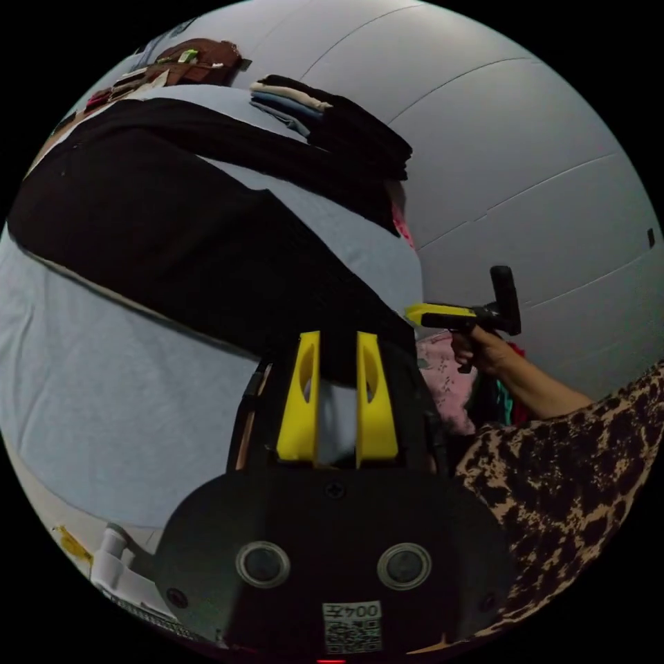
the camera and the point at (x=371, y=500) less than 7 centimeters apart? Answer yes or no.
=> yes
